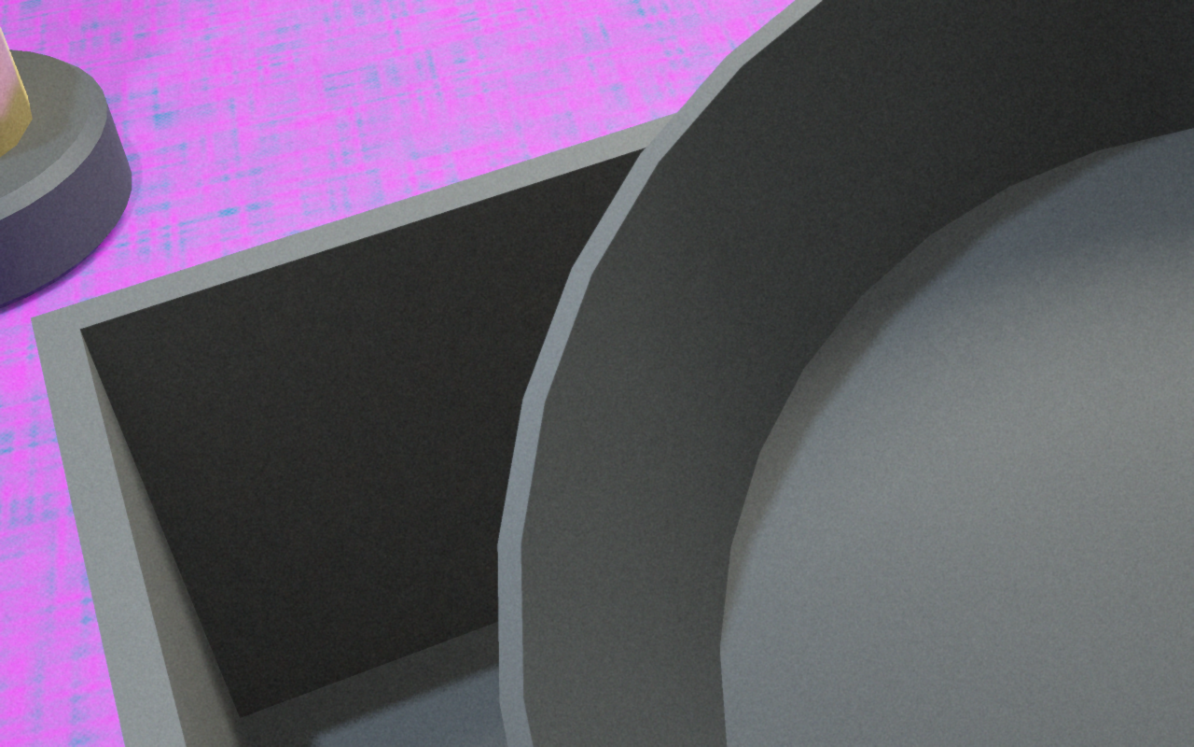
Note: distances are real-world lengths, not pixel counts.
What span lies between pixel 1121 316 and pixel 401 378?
0.145 metres

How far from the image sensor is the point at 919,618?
0.835 feet

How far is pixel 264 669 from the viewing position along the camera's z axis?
1.268 feet

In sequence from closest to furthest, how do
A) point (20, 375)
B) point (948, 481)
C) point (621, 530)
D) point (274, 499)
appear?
point (621, 530) → point (948, 481) → point (274, 499) → point (20, 375)

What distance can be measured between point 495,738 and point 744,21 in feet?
0.999

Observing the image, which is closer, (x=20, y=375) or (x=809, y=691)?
(x=809, y=691)

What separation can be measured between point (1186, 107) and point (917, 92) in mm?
50

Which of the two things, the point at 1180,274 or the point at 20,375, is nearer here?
the point at 1180,274

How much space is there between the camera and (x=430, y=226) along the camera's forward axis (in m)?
0.330

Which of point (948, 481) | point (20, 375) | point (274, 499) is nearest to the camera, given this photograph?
point (948, 481)

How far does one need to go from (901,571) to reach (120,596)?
11.9 centimetres

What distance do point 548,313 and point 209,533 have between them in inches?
3.29

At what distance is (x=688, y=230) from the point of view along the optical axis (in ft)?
0.830

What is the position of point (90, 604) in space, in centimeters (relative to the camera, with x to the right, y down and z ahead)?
(-12.6, 5.7, 42.9)

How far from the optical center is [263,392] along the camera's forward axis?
34.0 cm

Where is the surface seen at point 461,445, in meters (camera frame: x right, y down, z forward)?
(-0.029, 0.015, 0.368)

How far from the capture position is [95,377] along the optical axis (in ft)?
1.026

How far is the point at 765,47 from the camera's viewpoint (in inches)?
10.02

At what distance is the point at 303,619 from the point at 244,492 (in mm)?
42

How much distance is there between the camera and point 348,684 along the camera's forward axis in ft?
1.302

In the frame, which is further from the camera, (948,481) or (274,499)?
(274,499)

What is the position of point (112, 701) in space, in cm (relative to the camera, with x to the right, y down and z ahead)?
(-11.3, 7.7, 40.5)

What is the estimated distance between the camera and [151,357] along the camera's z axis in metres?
0.325
